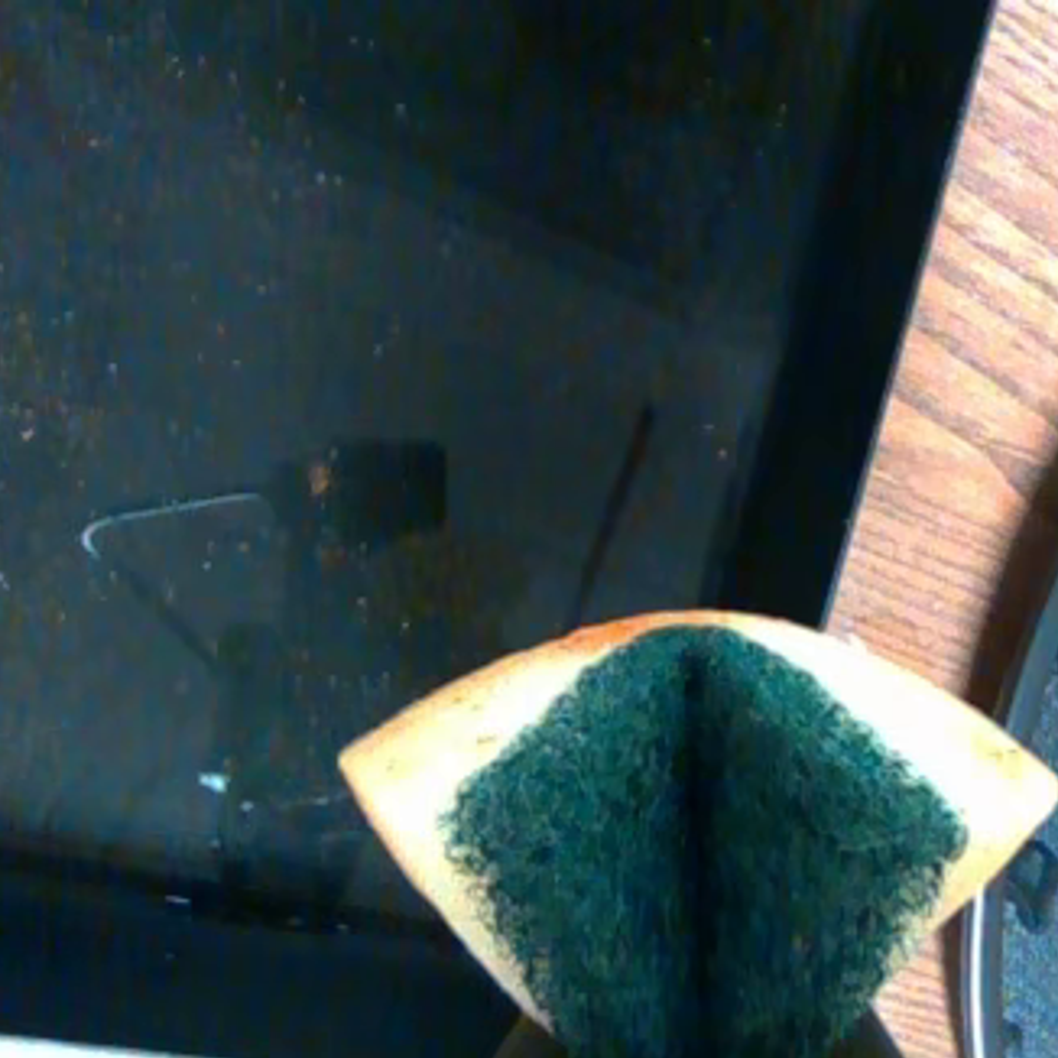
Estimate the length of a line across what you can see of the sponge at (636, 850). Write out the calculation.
Actual span ~ 3.5 cm
Edge pixels: (508, 984), (837, 643)
Span in the image = sqrt((837 - 508)**2 + (984 - 643)**2) = 474 px
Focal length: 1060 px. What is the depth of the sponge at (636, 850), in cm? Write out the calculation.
Distance = focal length * actual span / span in the image = 1060 * 3.5 / 474 = 7.8 cm
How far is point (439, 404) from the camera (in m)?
0.199
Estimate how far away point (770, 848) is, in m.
0.071
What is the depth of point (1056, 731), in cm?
24.2
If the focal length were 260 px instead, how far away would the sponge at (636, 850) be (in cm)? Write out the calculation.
Distance = focal length * actual span / span in the image = 260 * 3.5 / 474 = 1.9 cm
